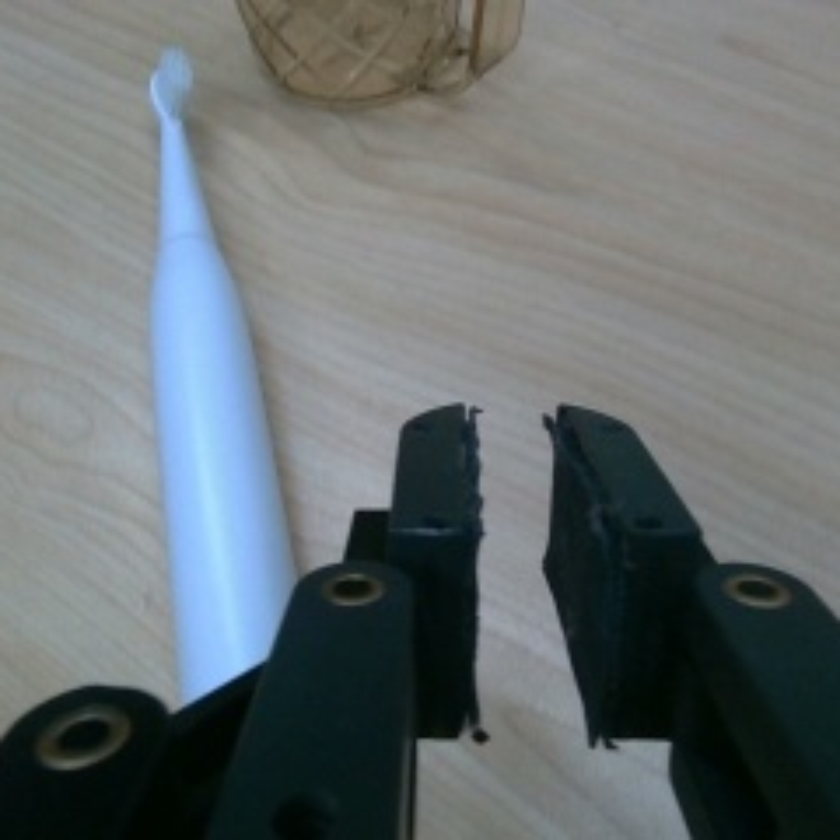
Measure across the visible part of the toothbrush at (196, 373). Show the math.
True span ≈ 2.3 cm
Edges: (156, 377), (254, 369)
Apparent span = √((254 − 156)² + (377 − 369)²) = 98 px
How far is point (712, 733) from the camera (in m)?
0.068
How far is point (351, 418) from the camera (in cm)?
18.8
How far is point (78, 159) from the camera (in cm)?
24.2
